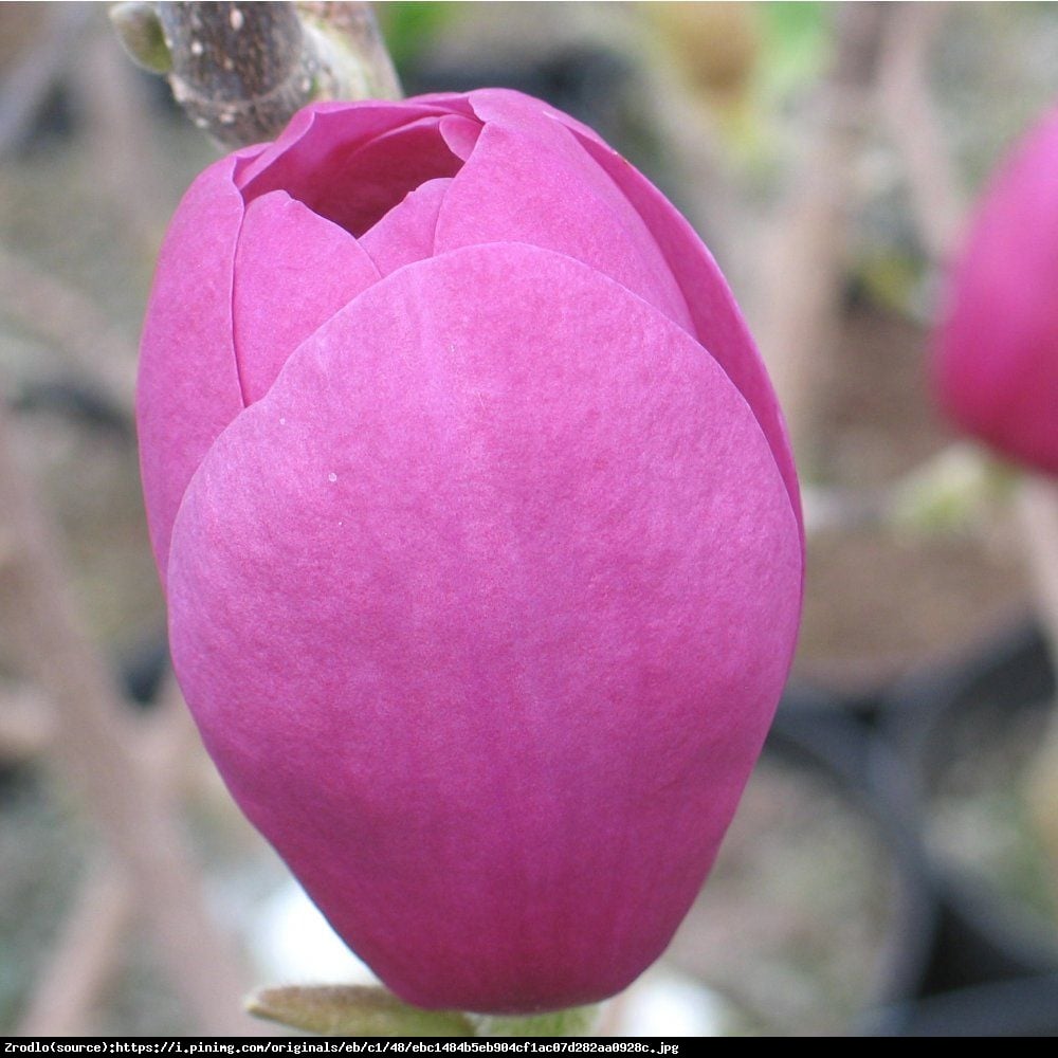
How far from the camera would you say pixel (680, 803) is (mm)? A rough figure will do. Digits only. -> 208
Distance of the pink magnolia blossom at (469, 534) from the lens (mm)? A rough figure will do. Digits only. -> 197
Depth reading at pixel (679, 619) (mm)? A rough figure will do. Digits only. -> 202
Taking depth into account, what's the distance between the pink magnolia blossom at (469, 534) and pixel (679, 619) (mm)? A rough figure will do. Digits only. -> 23
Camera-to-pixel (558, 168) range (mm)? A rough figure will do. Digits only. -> 204
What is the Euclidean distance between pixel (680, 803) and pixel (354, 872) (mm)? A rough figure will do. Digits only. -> 34
